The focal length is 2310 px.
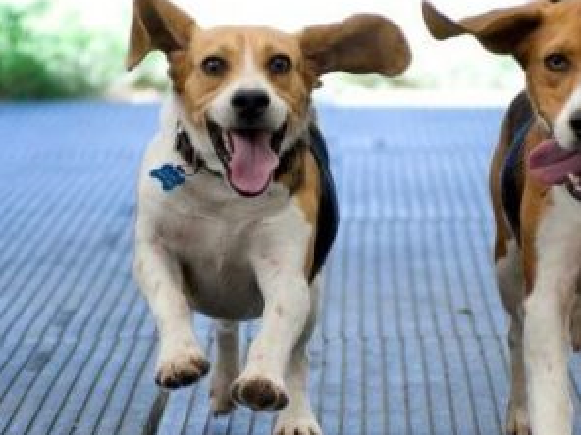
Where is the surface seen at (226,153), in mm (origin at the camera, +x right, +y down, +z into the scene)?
(-117, -117, 4255)

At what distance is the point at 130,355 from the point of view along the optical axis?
539 centimetres

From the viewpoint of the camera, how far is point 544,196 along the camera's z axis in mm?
4160

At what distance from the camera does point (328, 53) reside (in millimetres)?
4503

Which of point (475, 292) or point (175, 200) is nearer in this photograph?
point (175, 200)

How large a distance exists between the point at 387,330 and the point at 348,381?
573mm

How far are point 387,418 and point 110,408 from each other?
1.94 ft

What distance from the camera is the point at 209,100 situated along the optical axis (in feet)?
13.8

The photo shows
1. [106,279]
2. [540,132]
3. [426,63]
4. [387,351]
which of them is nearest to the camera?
[540,132]

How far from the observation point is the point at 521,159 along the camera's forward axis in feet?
14.3

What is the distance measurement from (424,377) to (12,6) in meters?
6.62

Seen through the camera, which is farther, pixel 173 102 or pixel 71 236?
pixel 71 236

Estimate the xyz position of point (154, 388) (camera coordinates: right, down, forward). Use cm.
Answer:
(-30, 37, 504)

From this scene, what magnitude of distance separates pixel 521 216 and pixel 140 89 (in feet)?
23.5

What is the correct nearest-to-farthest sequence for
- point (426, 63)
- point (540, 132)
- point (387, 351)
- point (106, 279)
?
point (540, 132) < point (387, 351) < point (106, 279) < point (426, 63)

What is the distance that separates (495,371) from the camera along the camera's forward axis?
517 cm

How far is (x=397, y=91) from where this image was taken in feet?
35.9

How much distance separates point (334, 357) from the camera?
5.35m

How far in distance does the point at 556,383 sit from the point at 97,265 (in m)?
2.78

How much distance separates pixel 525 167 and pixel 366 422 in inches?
28.6

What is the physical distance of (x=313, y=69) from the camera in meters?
4.46

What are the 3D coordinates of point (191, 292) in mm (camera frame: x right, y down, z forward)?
(-193, 147, 4516)

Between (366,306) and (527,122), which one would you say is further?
(366,306)
